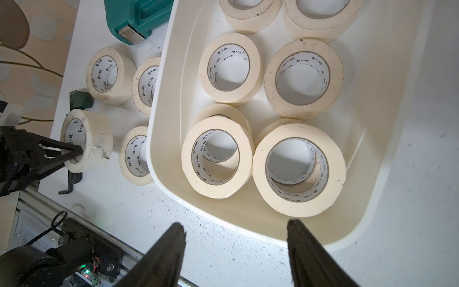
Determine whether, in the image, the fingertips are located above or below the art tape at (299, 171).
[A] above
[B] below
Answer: [B] below
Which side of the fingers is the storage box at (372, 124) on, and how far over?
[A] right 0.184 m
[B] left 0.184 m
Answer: [A] right 0.184 m
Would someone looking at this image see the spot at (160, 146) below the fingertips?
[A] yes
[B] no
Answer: [B] no
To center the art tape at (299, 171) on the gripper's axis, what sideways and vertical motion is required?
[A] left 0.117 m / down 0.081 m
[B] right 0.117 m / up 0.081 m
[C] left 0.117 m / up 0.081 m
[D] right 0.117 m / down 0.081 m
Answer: [D] right 0.117 m / down 0.081 m
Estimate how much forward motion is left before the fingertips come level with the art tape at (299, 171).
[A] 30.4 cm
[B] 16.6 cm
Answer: [B] 16.6 cm
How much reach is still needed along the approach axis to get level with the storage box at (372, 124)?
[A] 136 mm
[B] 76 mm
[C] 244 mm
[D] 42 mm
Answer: [A] 136 mm
